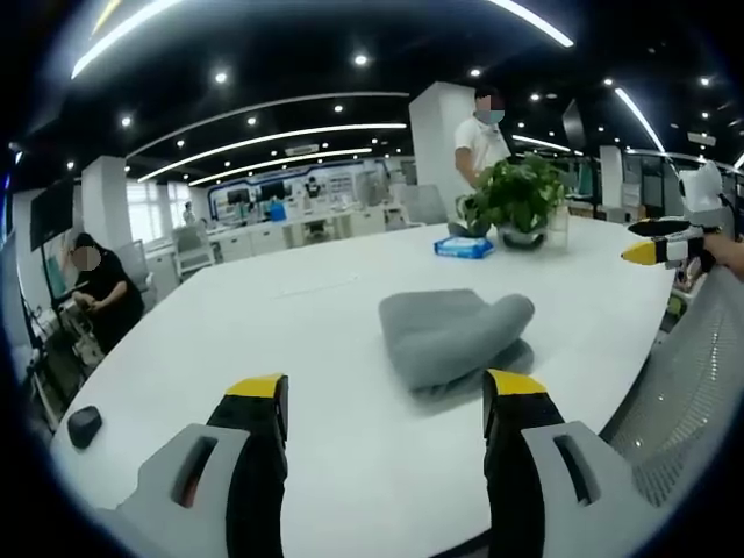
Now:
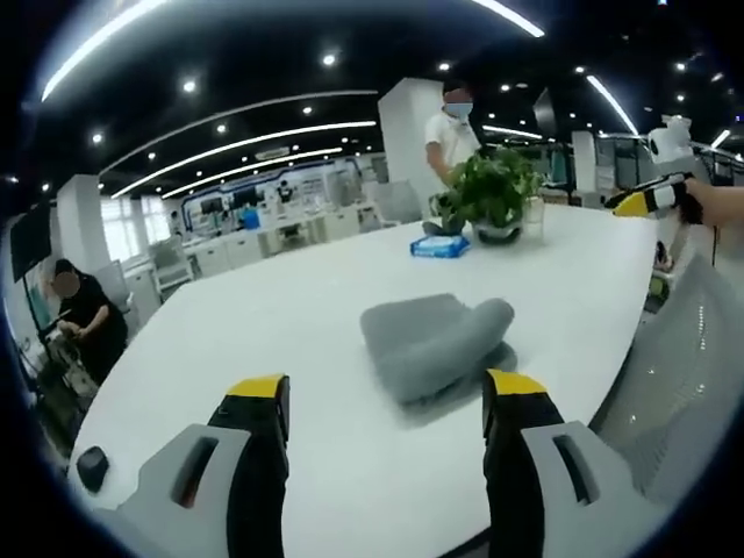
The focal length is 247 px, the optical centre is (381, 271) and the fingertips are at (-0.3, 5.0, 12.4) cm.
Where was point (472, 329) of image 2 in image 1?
[490, 324]
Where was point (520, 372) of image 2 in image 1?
[533, 371]
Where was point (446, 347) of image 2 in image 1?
[463, 338]
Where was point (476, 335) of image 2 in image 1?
[493, 329]
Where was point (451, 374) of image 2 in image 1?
[466, 365]
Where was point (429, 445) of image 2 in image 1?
[438, 437]
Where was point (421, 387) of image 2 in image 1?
[434, 376]
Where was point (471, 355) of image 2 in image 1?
[487, 348]
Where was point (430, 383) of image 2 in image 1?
[444, 372]
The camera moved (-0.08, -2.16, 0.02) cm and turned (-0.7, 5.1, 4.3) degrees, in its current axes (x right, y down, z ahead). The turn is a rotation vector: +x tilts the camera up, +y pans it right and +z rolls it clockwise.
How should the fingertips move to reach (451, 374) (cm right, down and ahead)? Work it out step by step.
Same point in image 1: (466, 365)
Lens distortion: too large to triangulate
Depth ≈ 24.4 cm
Right of the camera ≈ 7.6 cm
Down from the camera ≈ 11.2 cm
From the fingertips = (right, down, depth) − fingertips = (7.6, 11.2, 24.4) − (-0.3, 5.0, 12.4) = (7.9, 6.2, 12.0) cm
If I closed now, would that point be between the fingertips? no
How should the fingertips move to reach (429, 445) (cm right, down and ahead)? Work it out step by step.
Same point in image 1: (438, 437)
Lens distortion: too large to triangulate
Depth ≈ 19.4 cm
Right of the camera ≈ 4.7 cm
Down from the camera ≈ 17.0 cm
From the fingertips = (right, down, depth) − fingertips = (4.7, 17.0, 19.4) − (-0.3, 5.0, 12.4) = (5.0, 12.0, 7.0) cm
If I closed now, would that point be between the fingertips? no
